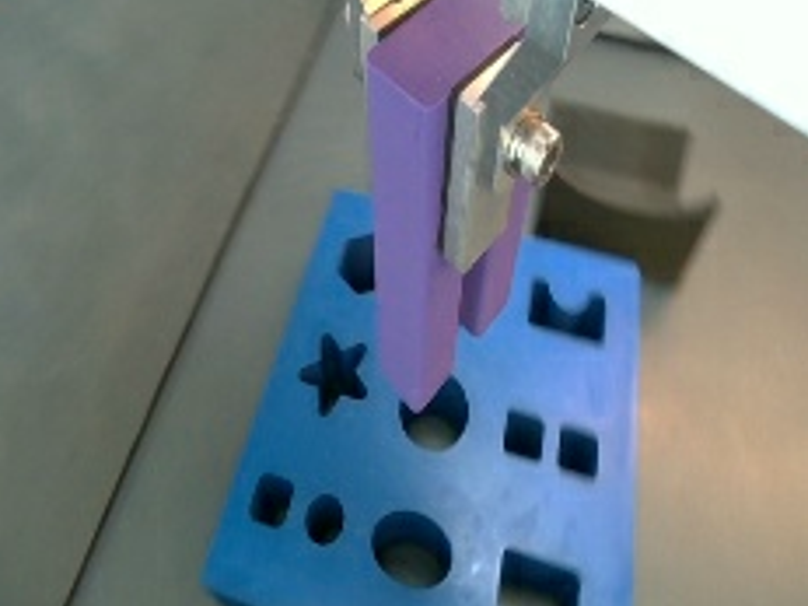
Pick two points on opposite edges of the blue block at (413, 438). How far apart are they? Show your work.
Physical size ≈ 22.4 cm
Edges: (268, 390), (633, 512)
Size in the image = √((633 − 268)² + (512 − 390)²) = 385 px
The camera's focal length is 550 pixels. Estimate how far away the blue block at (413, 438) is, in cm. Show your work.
Distance = focal length × physical size / size in the image = 550 × 22.4 / 385 = 32.0 cm
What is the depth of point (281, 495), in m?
0.339
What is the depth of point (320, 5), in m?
0.594
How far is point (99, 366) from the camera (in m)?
0.369
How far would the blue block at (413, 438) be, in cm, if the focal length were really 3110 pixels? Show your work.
Distance = focal length × physical size / size in the image = 3110 × 22.4 / 385 = 180.9 cm
